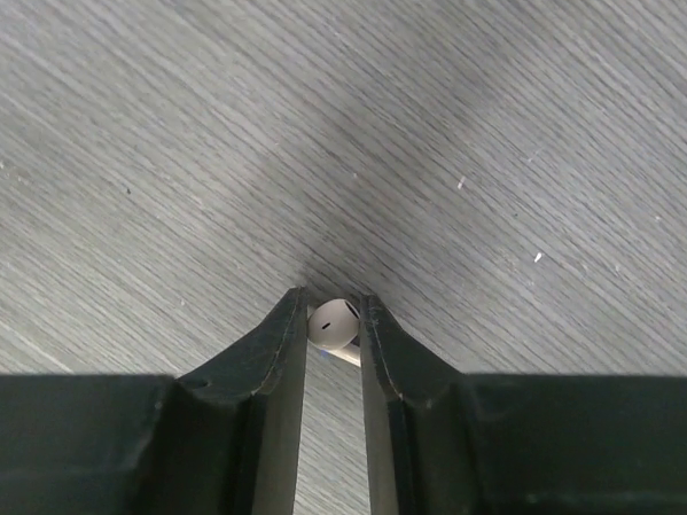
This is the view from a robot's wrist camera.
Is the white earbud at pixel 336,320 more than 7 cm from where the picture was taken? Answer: yep
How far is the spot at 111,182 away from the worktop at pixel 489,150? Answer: ~12.1 cm
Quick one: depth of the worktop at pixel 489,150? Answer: ~13.4 cm
